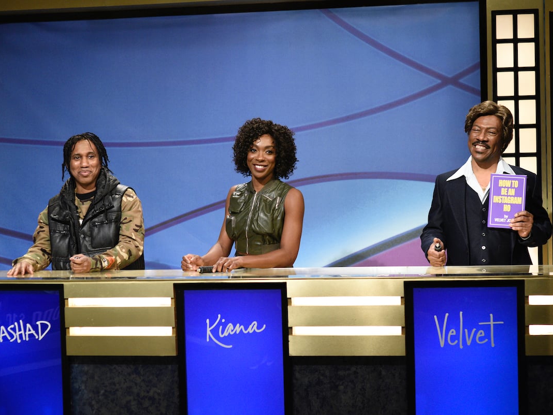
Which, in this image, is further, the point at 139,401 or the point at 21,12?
the point at 21,12

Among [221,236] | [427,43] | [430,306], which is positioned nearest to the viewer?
[430,306]

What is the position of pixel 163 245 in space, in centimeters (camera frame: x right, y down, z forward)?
(-107, 36, 510)

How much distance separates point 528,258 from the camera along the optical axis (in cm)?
264

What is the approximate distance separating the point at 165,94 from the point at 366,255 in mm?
2390

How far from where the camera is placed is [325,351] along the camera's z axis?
80.6 inches

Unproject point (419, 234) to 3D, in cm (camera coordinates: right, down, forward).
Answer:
(129, 25, 481)

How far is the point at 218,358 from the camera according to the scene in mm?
2111

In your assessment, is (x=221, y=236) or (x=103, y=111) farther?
(x=103, y=111)

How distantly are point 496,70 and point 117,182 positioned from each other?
313 cm

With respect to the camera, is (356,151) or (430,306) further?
(356,151)

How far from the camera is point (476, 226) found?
2.59 m

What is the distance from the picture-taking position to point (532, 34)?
418 centimetres

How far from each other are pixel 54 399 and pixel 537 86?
3936 millimetres

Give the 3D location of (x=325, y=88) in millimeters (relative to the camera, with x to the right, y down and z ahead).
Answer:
(449, -1080, 4857)

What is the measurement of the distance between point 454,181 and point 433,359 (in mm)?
1016

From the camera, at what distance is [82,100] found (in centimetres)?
514

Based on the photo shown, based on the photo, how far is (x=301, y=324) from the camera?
2.05m

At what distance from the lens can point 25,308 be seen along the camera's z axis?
220 cm

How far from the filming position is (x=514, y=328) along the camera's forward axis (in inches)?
77.6

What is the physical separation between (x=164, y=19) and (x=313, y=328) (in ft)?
12.6

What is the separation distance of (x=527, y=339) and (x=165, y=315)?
54.0 inches

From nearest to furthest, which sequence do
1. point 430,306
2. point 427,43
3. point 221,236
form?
point 430,306 → point 221,236 → point 427,43
